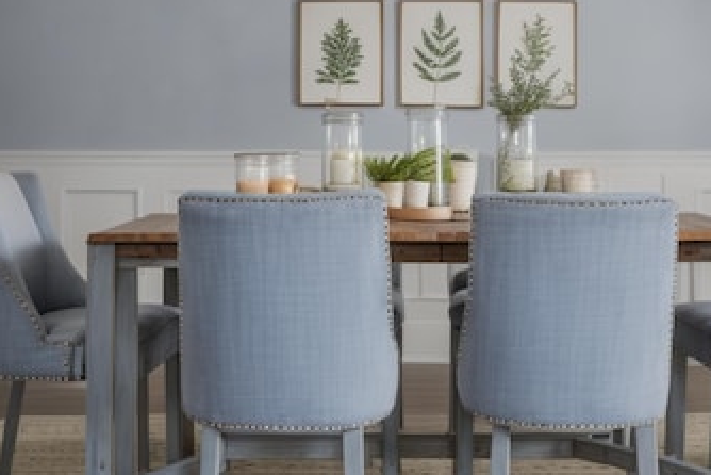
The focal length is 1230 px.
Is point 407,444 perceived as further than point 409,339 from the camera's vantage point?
No

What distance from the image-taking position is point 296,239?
2617 millimetres

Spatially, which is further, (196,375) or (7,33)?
(7,33)

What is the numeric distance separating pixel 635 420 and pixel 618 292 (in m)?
0.28

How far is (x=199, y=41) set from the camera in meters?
5.87

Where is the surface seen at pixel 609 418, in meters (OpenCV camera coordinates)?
(0.55, 0.39, 2.68)

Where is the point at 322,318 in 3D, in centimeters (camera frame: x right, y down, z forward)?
(-7, 17, 265)

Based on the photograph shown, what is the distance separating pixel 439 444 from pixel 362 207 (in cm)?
101

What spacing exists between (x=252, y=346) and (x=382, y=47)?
337 cm

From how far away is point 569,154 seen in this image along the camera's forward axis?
5.85 m

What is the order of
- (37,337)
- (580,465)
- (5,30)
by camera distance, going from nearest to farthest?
(37,337) → (580,465) → (5,30)

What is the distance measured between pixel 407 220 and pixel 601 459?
0.81m

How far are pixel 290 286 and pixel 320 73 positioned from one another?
10.9ft

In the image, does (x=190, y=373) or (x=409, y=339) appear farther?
(x=409, y=339)

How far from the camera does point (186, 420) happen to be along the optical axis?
3604 mm

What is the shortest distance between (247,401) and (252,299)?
0.22m

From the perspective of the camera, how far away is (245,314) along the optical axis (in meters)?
2.65

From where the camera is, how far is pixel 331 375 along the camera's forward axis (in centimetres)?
267

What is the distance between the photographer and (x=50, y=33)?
587 centimetres

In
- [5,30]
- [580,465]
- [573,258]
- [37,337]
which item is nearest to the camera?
[573,258]

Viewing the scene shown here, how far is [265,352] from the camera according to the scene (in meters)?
2.66

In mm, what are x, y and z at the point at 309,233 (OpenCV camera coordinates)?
(-96, -9, 2614)

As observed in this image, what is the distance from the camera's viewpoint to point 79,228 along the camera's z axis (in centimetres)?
595
